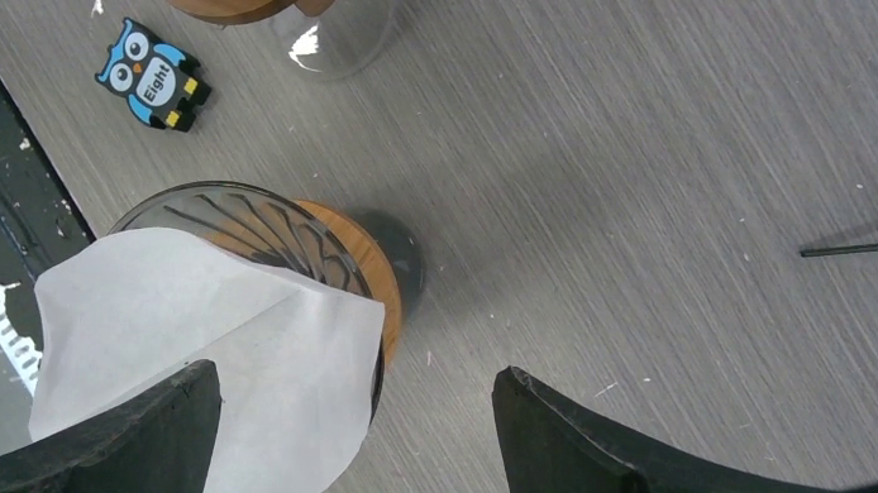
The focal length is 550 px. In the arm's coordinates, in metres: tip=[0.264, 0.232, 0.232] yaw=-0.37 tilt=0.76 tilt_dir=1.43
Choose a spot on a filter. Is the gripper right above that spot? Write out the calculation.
Filter: pixel (282, 392)
Spot straight below the gripper: (355, 376)
Error right in the image ≈ -0.017 m
Error up in the image ≈ -0.002 m
Image right, in the arm's axes = (cos(yaw), sin(yaw)) = (cos(-0.37), sin(-0.37)) = (0.932, -0.362)
Image up, in the arm's axes = (-sin(yaw), cos(yaw)) = (0.362, 0.932)
Move = error right * image right + error up * image up = -0.017 * (0.932, -0.362) + (-0.002) * (0.362, 0.932) = (-0.017, 0.004) m
Target = tip + move = (0.264, 0.232) + (-0.017, 0.004) = (0.247, 0.236) m
Length of the move = sqrt((-0.017)^2 + 0.004^2) = 0.017 m
Lined up (within 0.02 m)? 0.017 < 0.02, so yes
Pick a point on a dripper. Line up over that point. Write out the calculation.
Dripper: pixel (241, 225)
Spot straight below the gripper: (355, 376)
Error right in the image ≈ -0.044 m
Error up in the image ≈ 0.042 m
Image right, in the arm's axes = (cos(yaw), sin(yaw)) = (cos(-0.37), sin(-0.37)) = (0.932, -0.362)
Image up, in the arm's axes = (-sin(yaw), cos(yaw)) = (0.362, 0.932)
Move = error right * image right + error up * image up = -0.044 * (0.932, -0.362) + 0.042 * (0.362, 0.932) = (-0.026, 0.055) m
Target = tip + move = (0.264, 0.232) + (-0.026, 0.055) = (0.238, 0.287) m
Length of the move = sqrt((-0.026)^2 + 0.055^2) = 0.061 m
Already lined up (within 0.02 m)? 0.061 >= 0.02, so no
